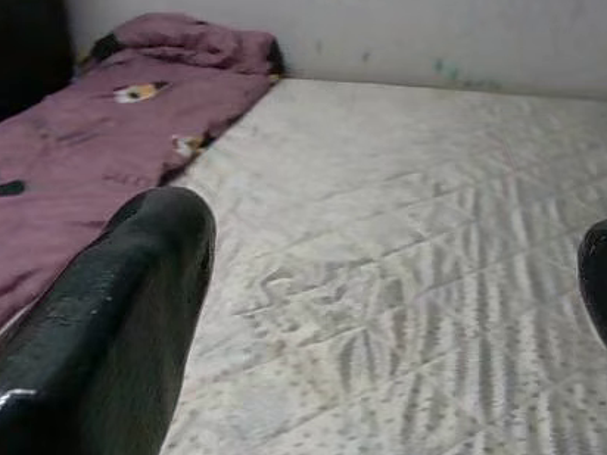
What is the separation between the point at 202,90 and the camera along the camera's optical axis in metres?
1.321

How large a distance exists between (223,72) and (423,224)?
0.741m

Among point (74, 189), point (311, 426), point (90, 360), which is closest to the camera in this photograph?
point (90, 360)

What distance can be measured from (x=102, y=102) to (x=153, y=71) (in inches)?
7.62

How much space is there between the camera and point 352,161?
106.9 cm

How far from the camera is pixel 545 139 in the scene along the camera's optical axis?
114.8cm

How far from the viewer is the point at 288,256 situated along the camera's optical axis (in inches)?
32.14

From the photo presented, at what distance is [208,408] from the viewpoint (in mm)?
595

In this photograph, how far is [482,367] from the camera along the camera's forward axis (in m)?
0.622

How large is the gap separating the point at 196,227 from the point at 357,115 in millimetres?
1207

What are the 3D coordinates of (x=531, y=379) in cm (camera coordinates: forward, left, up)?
(60.4, -23.4, -15.6)

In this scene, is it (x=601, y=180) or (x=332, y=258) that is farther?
(x=601, y=180)

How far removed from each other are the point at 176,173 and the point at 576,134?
78.8 centimetres

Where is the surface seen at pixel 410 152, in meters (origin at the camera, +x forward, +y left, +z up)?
(1.104, -0.199, 0.140)

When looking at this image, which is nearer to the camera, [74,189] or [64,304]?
[64,304]

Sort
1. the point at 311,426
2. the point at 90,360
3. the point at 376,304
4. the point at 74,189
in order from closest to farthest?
the point at 90,360 → the point at 311,426 → the point at 376,304 → the point at 74,189

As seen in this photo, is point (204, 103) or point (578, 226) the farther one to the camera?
point (204, 103)

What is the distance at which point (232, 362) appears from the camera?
0.647 metres

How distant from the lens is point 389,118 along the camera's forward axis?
4.108 ft

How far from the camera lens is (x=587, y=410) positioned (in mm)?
565

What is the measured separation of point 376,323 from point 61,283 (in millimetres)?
636

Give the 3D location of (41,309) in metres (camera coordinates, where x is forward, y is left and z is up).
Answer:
(0.069, 0.028, -0.009)

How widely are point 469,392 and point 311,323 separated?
0.194 meters
